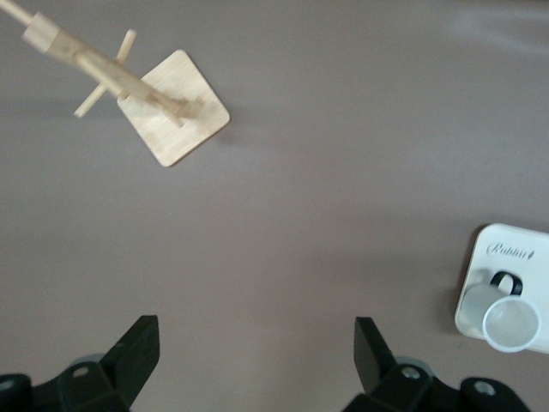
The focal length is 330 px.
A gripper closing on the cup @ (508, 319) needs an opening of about 9.2 centimetres.
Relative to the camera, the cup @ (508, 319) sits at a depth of 60.7 centimetres.
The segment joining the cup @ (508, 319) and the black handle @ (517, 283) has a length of 8.7 centimetres.
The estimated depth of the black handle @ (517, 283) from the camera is 56.5 centimetres.
